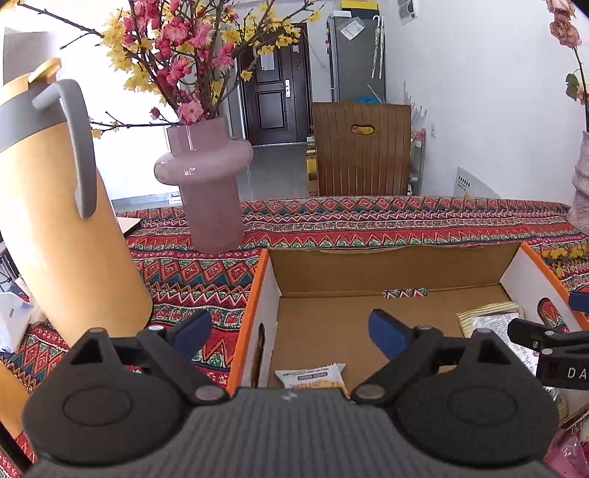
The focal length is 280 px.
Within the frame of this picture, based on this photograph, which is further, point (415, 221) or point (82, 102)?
point (415, 221)

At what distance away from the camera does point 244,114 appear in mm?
4152

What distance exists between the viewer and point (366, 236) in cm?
42.7

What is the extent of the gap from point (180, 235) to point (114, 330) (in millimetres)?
252

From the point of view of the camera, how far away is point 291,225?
1.550ft

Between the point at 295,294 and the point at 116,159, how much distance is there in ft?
9.647

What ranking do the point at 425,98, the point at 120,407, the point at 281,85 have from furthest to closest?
1. the point at 281,85
2. the point at 425,98
3. the point at 120,407

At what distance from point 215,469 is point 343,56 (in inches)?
119.60

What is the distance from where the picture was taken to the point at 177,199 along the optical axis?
261.7cm

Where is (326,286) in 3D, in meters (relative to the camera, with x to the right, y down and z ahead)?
(0.040, 0.048, 0.310)

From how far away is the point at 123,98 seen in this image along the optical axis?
2.082 meters

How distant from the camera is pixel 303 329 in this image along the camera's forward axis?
277 mm

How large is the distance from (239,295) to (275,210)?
239 mm

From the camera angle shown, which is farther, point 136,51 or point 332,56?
point 332,56

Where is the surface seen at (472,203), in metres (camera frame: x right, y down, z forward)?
(0.402, -0.093, 0.511)

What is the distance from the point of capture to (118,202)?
2673mm

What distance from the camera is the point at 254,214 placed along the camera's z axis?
0.511m

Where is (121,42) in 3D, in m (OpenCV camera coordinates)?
(-0.156, -0.187, 0.164)

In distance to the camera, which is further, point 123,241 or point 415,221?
point 415,221

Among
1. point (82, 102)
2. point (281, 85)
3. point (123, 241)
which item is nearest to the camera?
point (82, 102)

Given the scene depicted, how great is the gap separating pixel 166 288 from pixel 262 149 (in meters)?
4.211

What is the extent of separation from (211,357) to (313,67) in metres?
4.610

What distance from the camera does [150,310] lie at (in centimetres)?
30.0
